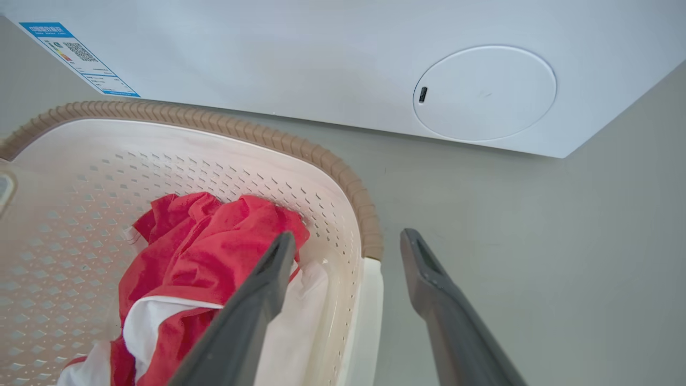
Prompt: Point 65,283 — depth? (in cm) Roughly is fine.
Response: Around 21 cm.

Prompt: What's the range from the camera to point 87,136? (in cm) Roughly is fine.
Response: Estimated at 19 cm.

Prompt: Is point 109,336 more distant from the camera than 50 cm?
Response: no

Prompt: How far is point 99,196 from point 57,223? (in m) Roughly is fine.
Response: My estimate is 0.04 m.

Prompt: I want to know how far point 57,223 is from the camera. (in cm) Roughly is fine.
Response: Estimated at 20 cm.

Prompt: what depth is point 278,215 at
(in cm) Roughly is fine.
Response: Close to 20 cm.

